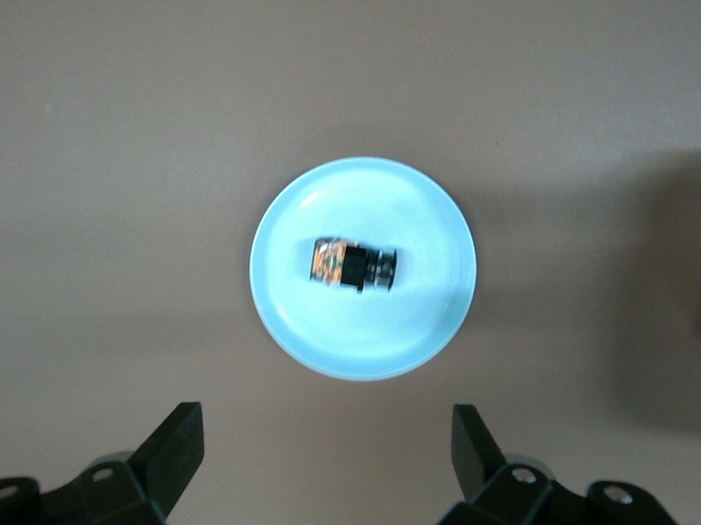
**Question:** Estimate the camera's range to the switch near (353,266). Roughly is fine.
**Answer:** 13 inches.

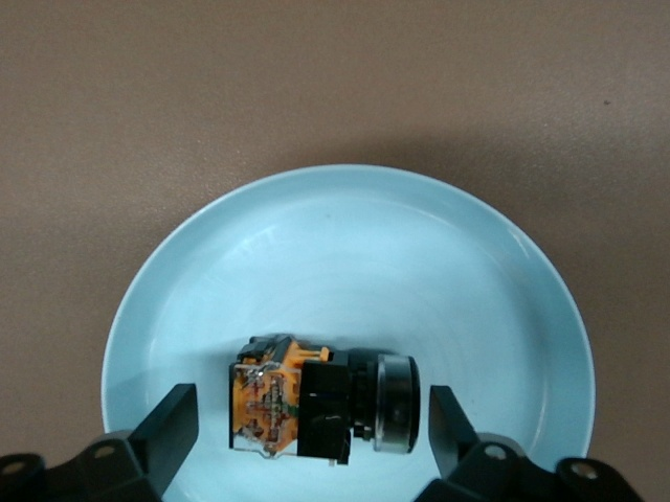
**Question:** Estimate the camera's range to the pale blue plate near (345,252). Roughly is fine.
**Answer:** 6 inches.

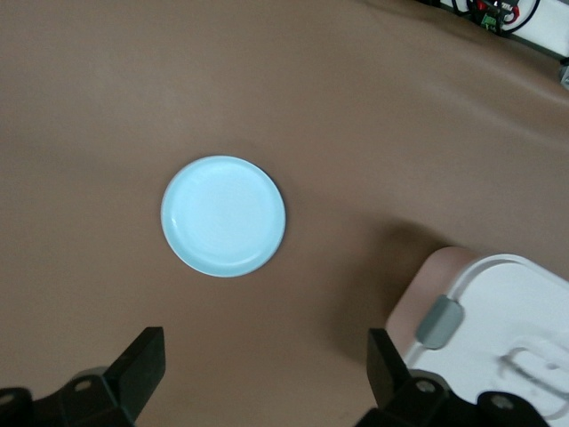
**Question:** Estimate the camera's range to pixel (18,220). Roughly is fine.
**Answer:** 21 inches.

